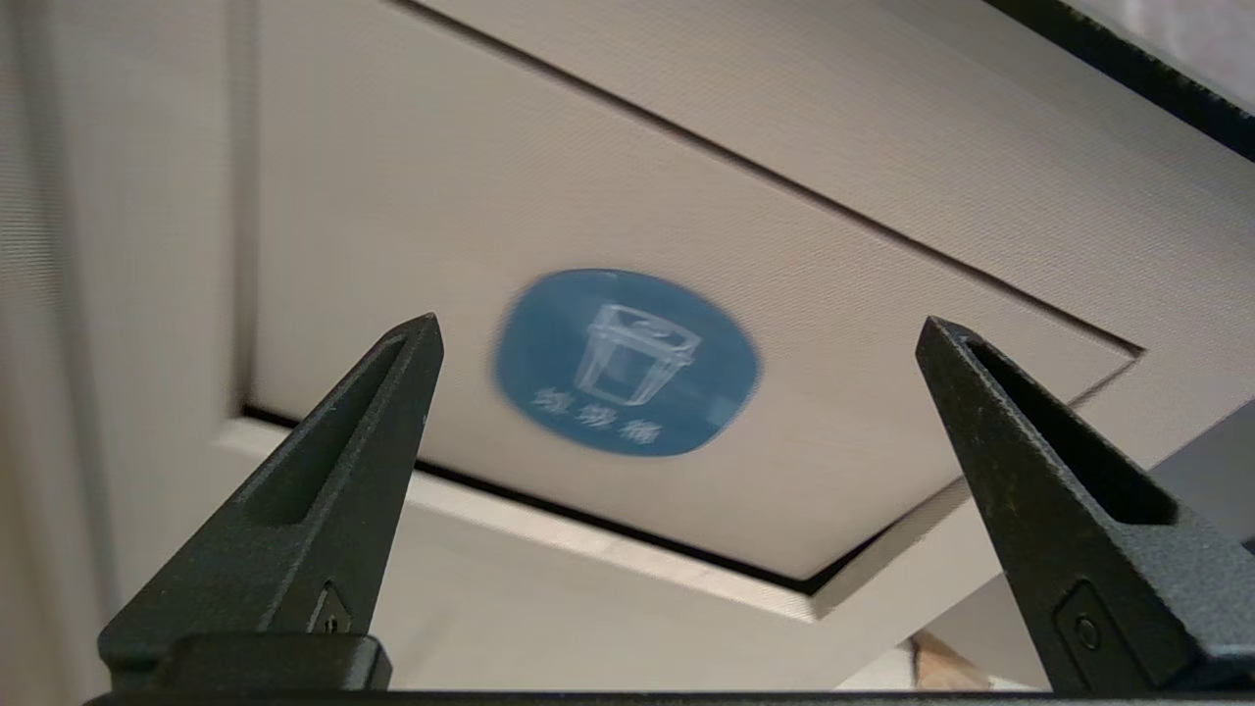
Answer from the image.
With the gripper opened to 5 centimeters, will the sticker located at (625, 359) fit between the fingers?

no

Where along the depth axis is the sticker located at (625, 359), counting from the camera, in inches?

about 8.8 inches

